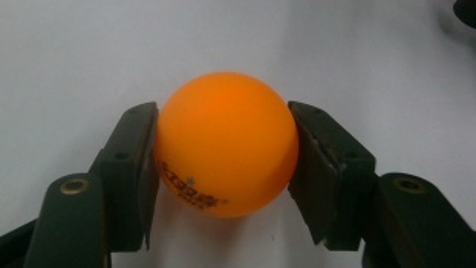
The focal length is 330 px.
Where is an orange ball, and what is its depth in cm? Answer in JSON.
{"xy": [227, 132], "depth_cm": 6.7}
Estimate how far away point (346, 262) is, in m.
0.11
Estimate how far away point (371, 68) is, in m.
0.16
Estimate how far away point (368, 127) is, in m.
0.14
